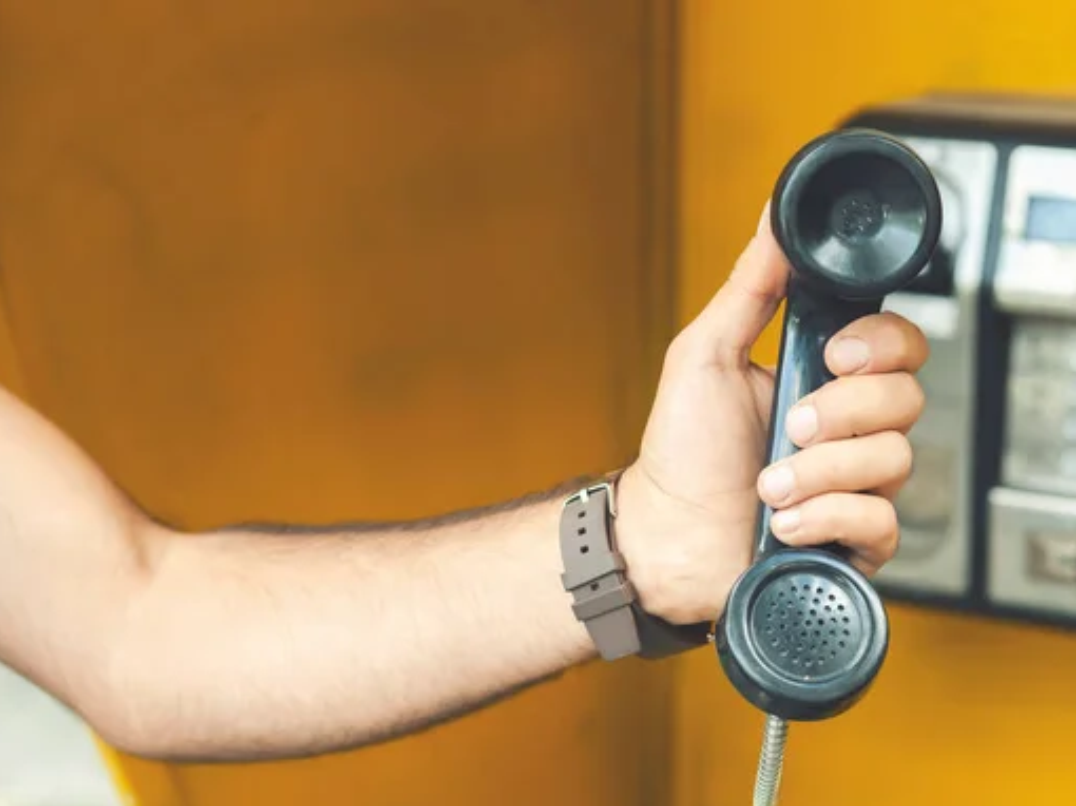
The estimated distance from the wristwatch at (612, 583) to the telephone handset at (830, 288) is 192 mm.
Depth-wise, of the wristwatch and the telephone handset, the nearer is the telephone handset.
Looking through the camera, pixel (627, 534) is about 1011 mm away.
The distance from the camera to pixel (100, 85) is 978 mm.
